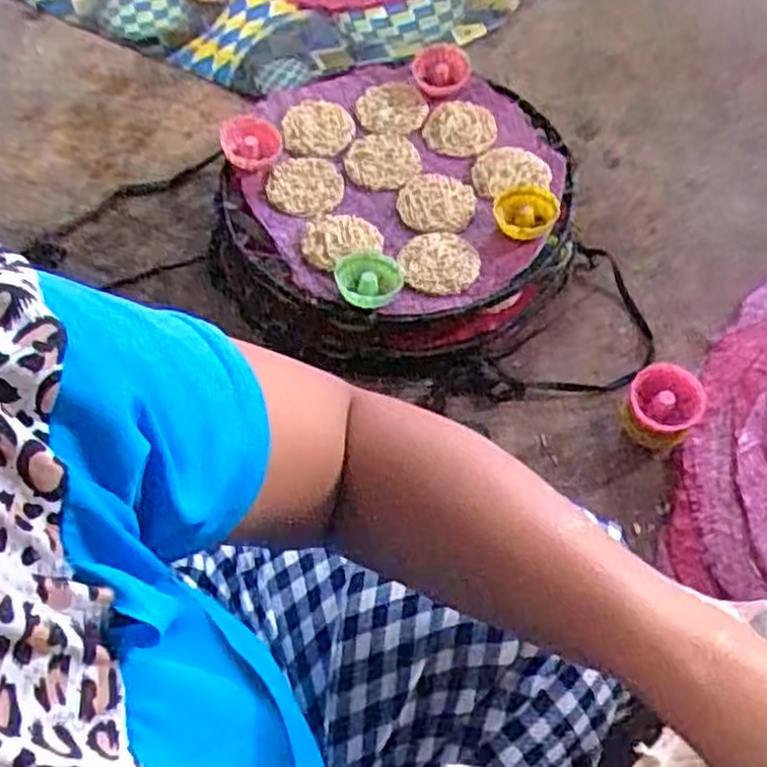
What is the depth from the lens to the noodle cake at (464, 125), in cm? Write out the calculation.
Opposite edges: (421, 130), (497, 130)
Actual size across the view ≈ 8.3 cm
Apparent size = 497 - 421 = 76 px
Focal length ≈ 780 px
Distance from the camera = focal length · actual size / apparent size = 780 · 8.3 / 76 = 85.2 cm
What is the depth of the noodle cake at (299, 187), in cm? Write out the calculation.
Opposite edges: (264, 187), (344, 187)
Actual size across the view ≈ 8.3 cm
Apparent size = 344 - 264 = 80 px
Distance from the camera = focal length · actual size / apparent size = 780 · 8.3 / 80 = 80.9 cm
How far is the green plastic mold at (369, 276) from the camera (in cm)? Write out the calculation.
Opposite edges: (333, 276), (404, 276)
Actual size across the view ≈ 6.6 cm
Apparent size = 404 - 333 = 71 px
Distance from the camera = focal length · actual size / apparent size = 780 · 6.6 / 71 = 72.5 cm
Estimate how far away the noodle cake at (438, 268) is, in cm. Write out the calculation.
Opposite edges: (397, 260), (481, 260)
Actual size across the view ≈ 8.1 cm
Apparent size = 481 - 397 = 84 px
Distance from the camera = focal length · actual size / apparent size = 780 · 8.1 / 84 = 75.2 cm
